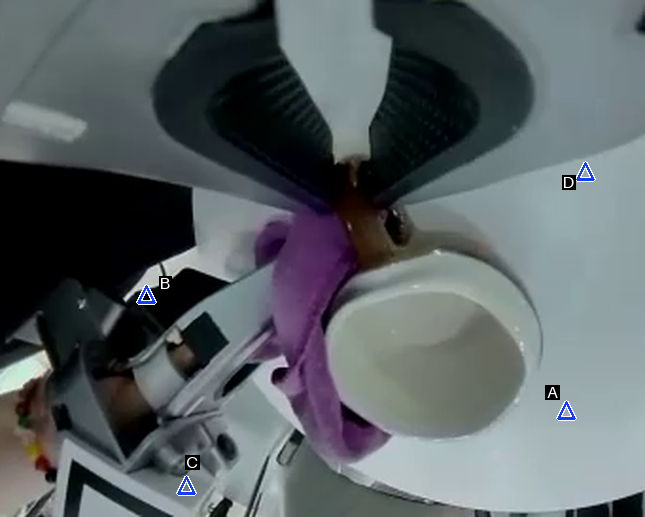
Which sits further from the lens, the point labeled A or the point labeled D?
The point labeled A.

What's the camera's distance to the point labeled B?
About 17.2 cm.

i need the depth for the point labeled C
About 10.1 cm.

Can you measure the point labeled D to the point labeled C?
About 24.4 cm.

